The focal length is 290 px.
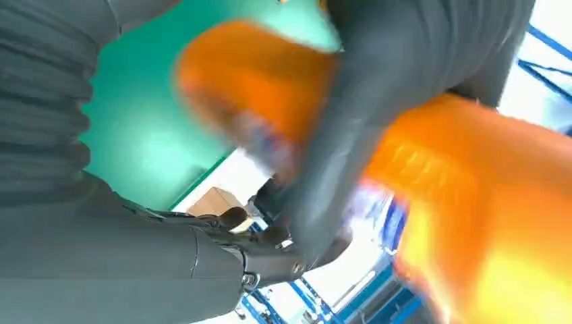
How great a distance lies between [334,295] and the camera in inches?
181.61

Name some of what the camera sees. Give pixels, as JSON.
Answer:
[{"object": "orange bottle", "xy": [486, 202]}]

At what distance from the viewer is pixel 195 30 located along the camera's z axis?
39.8cm

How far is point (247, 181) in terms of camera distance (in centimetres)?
108.2
